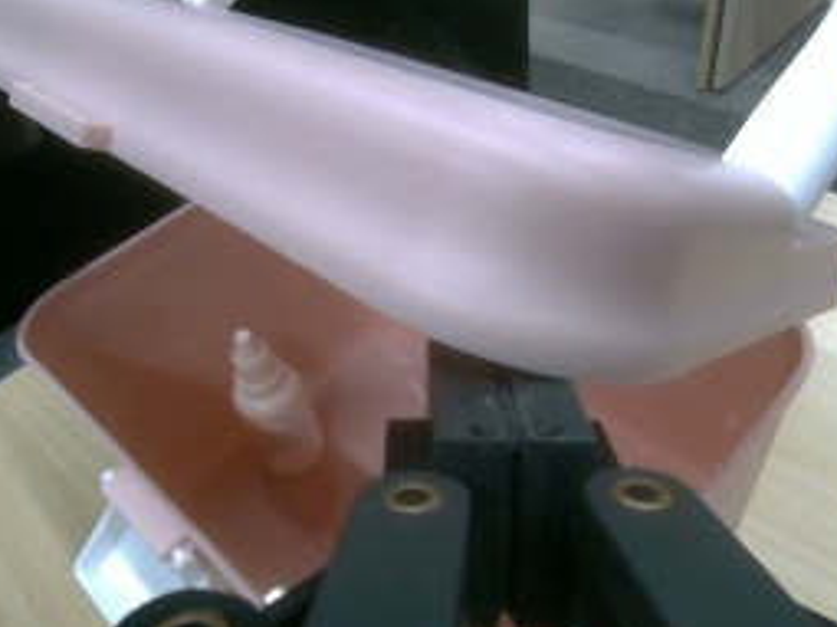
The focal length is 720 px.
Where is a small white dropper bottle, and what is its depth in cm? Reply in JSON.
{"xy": [274, 402], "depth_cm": 29.9}
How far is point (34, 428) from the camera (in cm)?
38.2
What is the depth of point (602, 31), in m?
1.940
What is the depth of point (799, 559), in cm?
27.7
